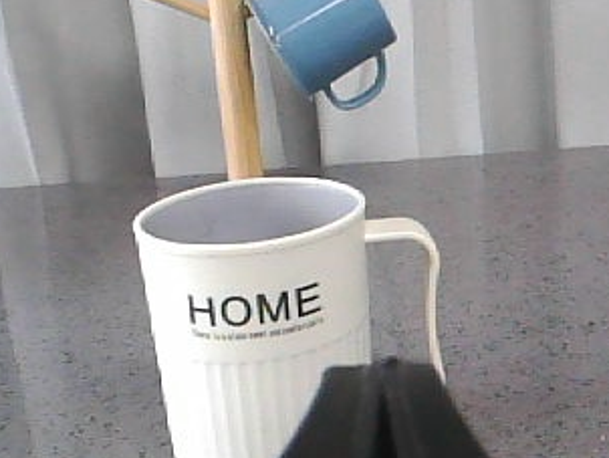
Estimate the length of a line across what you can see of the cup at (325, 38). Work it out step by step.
Real size ≈ 6.7 cm
Endpoints: (285, 62), (381, 6)
Size in pixels = sqrt((381 - 285)^2 + (62 - 6)^2) = 111 px
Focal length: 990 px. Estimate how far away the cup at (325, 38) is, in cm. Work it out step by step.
Depth = focal length * real size / size in pixels = 990 * 6.7 / 111 = 59.8 cm
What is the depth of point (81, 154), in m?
0.813
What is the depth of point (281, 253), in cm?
32.3
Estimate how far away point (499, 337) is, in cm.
46.6
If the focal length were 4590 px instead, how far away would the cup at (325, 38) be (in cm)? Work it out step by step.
Depth = focal length * real size / size in pixels = 4590 * 6.7 / 111 = 277.1 cm
